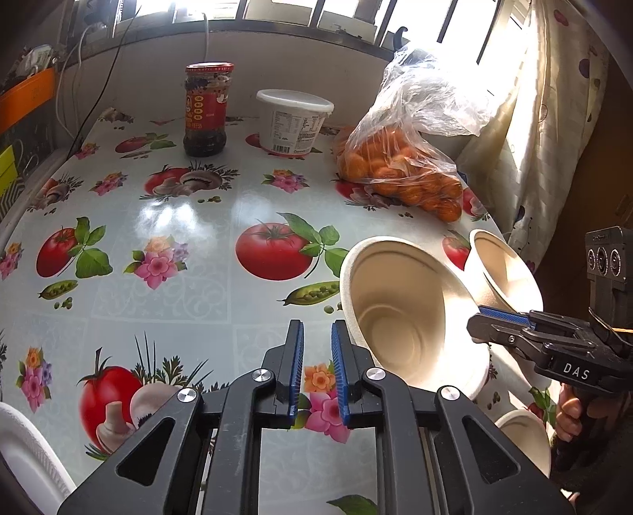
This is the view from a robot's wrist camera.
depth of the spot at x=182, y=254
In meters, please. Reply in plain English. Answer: It's about 0.19 m away.
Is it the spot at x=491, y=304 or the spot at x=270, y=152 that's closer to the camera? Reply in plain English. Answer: I'd say the spot at x=491, y=304.
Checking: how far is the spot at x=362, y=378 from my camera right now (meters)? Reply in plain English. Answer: Approximately 0.08 m.
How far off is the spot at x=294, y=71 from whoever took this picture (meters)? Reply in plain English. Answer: 0.36 m or so.
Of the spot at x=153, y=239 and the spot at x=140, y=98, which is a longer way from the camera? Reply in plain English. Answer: It would be the spot at x=140, y=98.
